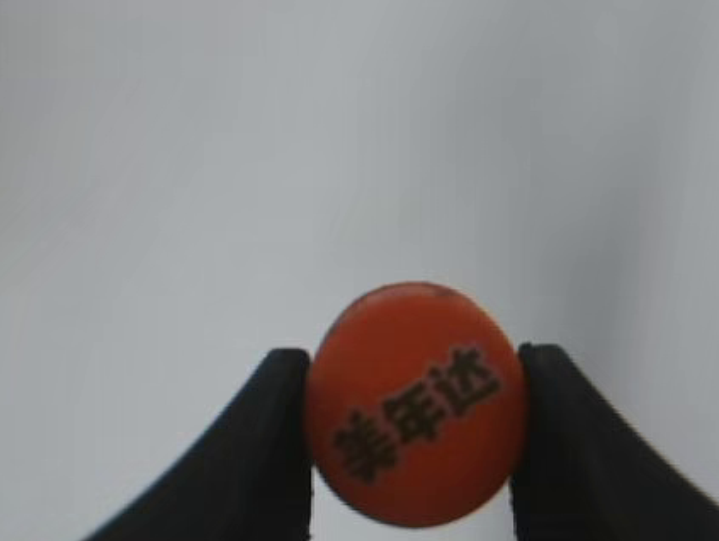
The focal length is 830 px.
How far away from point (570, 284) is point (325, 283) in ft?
0.39

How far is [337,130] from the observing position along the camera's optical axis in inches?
16.14

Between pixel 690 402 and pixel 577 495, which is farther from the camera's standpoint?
pixel 690 402

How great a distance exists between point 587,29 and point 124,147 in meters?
0.24

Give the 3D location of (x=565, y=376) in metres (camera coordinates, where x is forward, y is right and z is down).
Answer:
(0.105, 0.026, 0.014)

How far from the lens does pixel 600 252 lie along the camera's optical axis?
40.3 centimetres

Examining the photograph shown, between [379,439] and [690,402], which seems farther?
[690,402]

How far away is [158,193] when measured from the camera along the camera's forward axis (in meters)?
0.41

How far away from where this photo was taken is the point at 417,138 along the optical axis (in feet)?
1.34

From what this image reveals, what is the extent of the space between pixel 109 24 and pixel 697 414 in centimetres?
34.5

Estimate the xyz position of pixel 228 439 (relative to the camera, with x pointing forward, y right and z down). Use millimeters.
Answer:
(93, -14, 18)

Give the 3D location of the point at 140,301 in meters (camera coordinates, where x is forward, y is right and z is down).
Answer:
(0.412, -0.104, 0.015)

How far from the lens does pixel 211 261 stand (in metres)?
0.41

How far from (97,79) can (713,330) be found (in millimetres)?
325

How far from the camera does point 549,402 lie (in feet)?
0.32

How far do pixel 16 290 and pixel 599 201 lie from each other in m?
0.28

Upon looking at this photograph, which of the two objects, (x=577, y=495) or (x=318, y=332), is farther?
(x=318, y=332)

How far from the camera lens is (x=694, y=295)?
400 millimetres

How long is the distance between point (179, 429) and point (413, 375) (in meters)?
0.33

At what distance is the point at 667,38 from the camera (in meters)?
0.41

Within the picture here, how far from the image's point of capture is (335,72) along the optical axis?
0.41 metres
